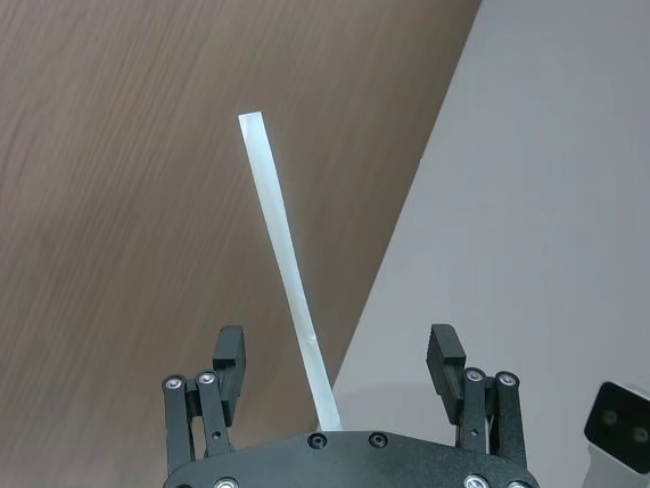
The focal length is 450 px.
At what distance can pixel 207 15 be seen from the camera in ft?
1.202

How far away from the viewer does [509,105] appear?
0.794 m

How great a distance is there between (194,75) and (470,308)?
587 mm

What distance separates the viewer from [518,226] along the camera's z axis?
750 mm

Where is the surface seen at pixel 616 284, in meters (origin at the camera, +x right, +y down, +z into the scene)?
(0.438, 0.062, 0.671)

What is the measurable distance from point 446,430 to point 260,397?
34.0cm

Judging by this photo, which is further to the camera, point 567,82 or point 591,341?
point 567,82

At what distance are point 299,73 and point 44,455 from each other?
0.435 meters

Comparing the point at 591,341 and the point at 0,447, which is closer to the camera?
the point at 0,447

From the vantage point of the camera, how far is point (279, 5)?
0.432 m

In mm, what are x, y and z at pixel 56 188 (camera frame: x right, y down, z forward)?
(-187, -39, 307)

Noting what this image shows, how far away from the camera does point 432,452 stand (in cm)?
13.1

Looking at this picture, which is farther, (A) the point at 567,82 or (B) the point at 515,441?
(A) the point at 567,82

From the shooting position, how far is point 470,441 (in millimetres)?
140

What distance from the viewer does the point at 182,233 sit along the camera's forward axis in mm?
417

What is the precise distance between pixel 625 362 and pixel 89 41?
75.6 cm

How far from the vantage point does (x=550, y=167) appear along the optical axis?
0.744m

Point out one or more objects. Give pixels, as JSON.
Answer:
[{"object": "straw", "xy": [287, 280]}]
